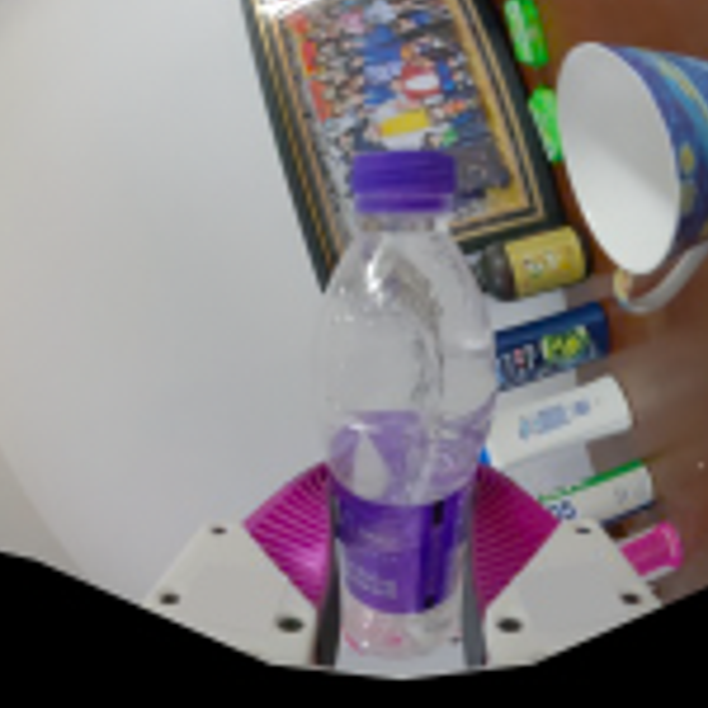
Could you work out the distance between the spot at pixel (158, 285) and the spot at pixel (337, 228) (inches)? Leave out the unit.
=> 14.2
Estimate the camera's range to the spot at pixel (649, 77). I need it in inches. Leave out the unit.
=> 3.1
Can you tell how far the spot at pixel (337, 228) is from the camera (inches)? Leave out the unit.
=> 22.0
closer to camera: the spot at pixel (365, 134) or the spot at pixel (110, 261)?
=> spot at pixel (365, 134)
Find the depth of the spot at pixel (691, 507). I need it in inches. Leave out the unit.
=> 10.7
